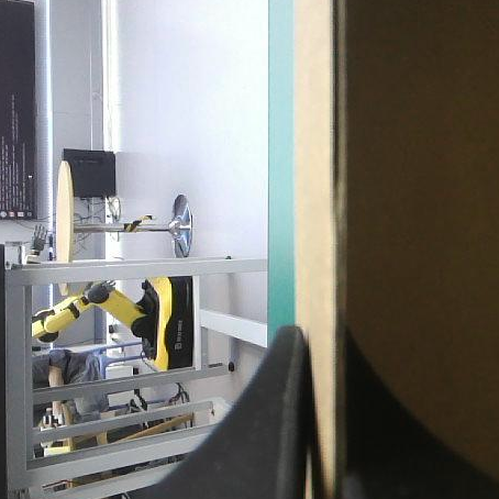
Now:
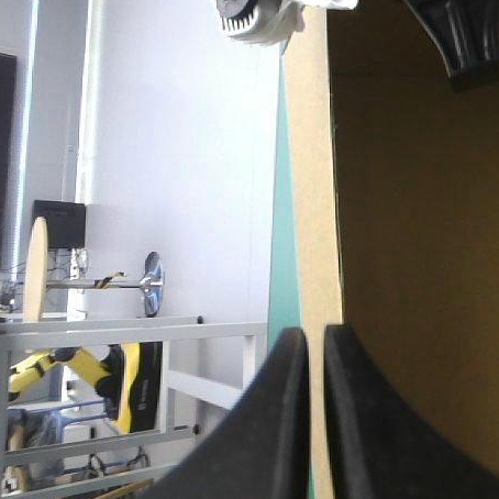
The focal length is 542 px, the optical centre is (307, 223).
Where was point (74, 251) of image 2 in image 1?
[106, 199]
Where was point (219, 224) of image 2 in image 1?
[242, 160]
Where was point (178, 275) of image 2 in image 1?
[205, 217]
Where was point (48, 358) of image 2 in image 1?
[82, 300]
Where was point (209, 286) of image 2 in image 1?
[235, 224]
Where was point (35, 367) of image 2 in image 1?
[70, 308]
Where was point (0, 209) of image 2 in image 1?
[31, 159]
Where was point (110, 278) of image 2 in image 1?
[139, 221]
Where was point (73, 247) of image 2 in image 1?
[105, 196]
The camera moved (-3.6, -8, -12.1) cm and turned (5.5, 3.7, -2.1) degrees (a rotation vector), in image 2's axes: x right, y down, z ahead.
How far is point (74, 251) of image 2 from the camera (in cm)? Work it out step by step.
Same point in image 1: (106, 199)
Lens distortion: small
With the camera's turn undone = (106, 199) rotated by (-5.5, -3.7, 2.1) degrees = (65, 243)
Disparity in x = 65 − 74 = -9 px, too small to triangulate
Depth by eye ≈ 519.6 cm
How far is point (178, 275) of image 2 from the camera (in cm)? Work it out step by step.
Same point in image 1: (205, 217)
Lens distortion: small
With the camera's turn undone = (205, 217) rotated by (-5.5, -3.7, 2.1) degrees = (167, 265)
Disparity in x = 167 − 178 = -11 px
Pixels from centre = 167 − 307 = -140 px
Depth = (focal length × move right − pixels from centre × move ahead) / disparity = (542 × (-3.6) − (-140) × (-12.1)) / (-11) = (-1951.2 − 1694) / (-11) = -3645.2 / (-11) = 331.4 cm
